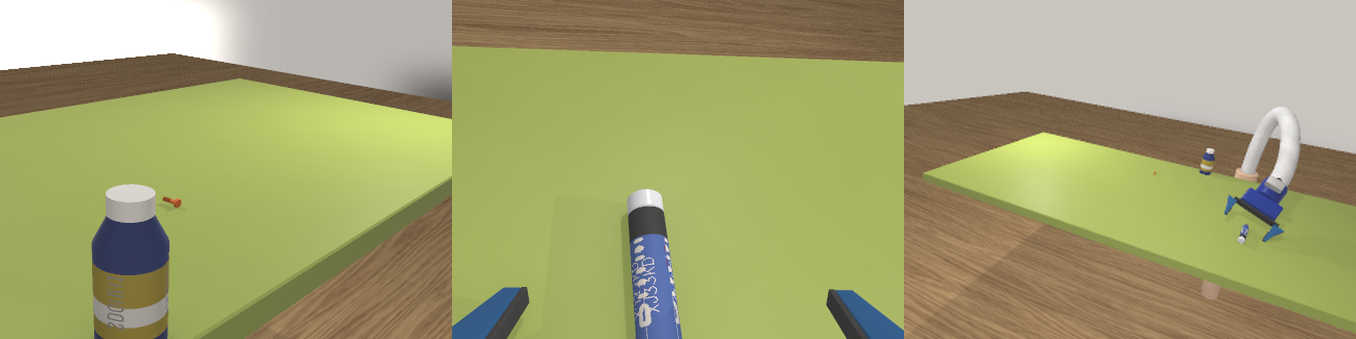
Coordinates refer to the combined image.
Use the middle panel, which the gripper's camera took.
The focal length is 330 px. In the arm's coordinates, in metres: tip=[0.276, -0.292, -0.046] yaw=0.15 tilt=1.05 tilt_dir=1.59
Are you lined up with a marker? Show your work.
Marker: at (651, 269)
Spot straight below the gripper: (673, 301)
Error right in the image: about -0.009 m
Error up in the image: about 0.012 m
Image right, in the arm's axes = (cos(yaw), sin(yaw)) = (cos(0.15), sin(0.15)) = (0.989, 0.149)
Image up, in the arm's axes = (-sin(yaw), cos(yaw)) = (-0.149, 0.989)
Move = error right * image right + error up * image up = -0.009 * (0.989, 0.149) + 0.012 * (-0.149, 0.989) = (-0.011, 0.011) m
Target = tip + move = (0.276, -0.292) + (-0.011, 0.011) = (0.265, -0.281) m
Length of the move = sqrt((-0.011)^2 + 0.011^2) = 0.016 m
Lined up (within 0.02 m)? 0.016 < 0.02, so yes
